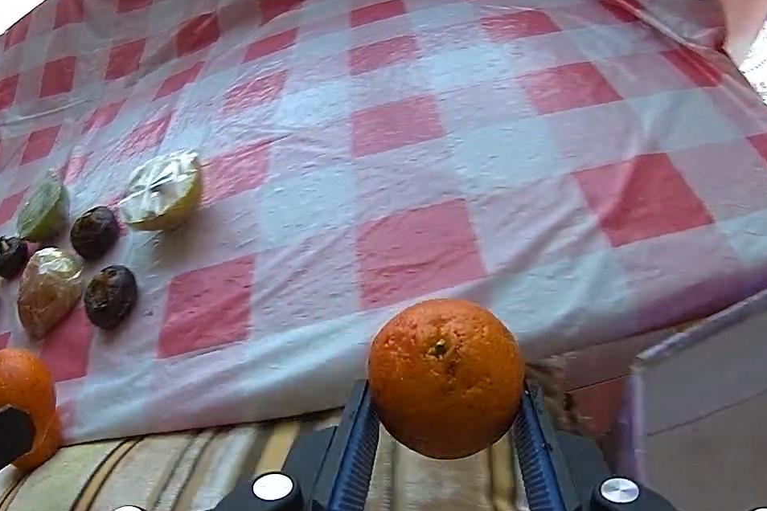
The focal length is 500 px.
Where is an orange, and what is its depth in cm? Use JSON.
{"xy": [448, 374], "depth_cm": 10.1}
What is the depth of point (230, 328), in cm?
22.2
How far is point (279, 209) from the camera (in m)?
0.269
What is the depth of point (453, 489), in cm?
16.2
